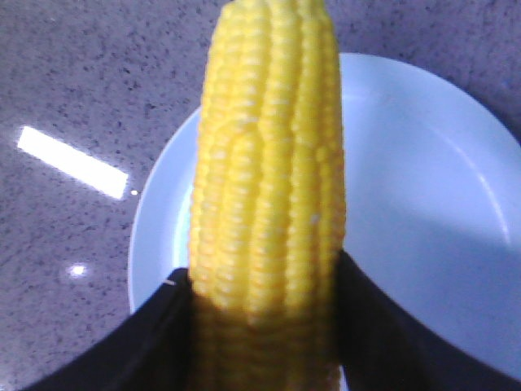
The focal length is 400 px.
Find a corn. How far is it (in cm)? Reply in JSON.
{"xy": [269, 211], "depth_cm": 9.4}
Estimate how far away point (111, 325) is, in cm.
23.3
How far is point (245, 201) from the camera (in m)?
0.096
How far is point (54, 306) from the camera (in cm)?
25.4
